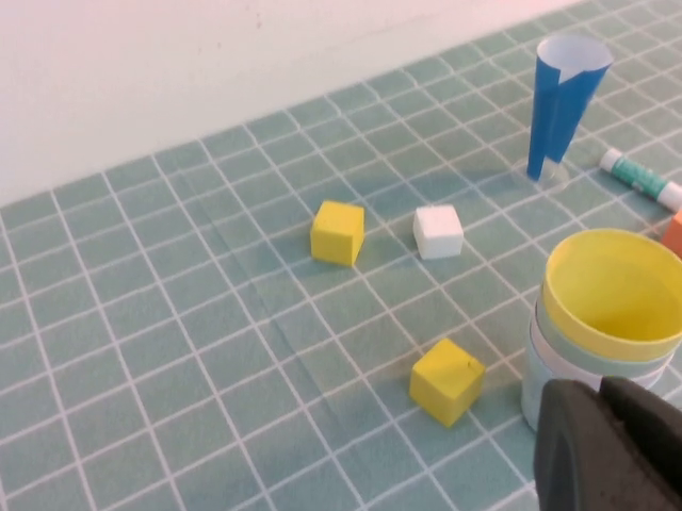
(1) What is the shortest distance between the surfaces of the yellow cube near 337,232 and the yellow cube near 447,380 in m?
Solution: 0.115
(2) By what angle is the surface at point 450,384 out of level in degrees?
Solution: 2
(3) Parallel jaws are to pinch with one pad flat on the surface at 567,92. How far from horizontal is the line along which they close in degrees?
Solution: 2
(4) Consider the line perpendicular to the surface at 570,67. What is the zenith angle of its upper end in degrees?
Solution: 28
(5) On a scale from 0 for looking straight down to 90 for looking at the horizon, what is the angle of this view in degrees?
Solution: 43
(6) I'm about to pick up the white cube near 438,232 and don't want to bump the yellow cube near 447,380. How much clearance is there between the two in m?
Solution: 0.106
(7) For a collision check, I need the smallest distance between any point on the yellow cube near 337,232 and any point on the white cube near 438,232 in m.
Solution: 0.043
